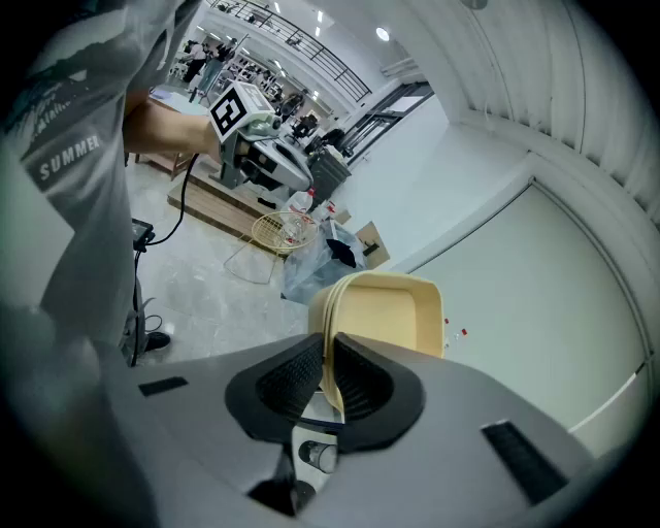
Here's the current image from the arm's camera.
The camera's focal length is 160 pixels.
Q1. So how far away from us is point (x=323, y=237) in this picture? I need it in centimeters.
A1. 135.2

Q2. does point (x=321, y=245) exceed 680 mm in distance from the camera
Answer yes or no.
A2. Yes

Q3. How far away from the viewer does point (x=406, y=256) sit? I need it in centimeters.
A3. 128.6

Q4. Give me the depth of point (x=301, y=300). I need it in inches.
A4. 63.1

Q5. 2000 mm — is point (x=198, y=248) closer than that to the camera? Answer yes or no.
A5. Yes

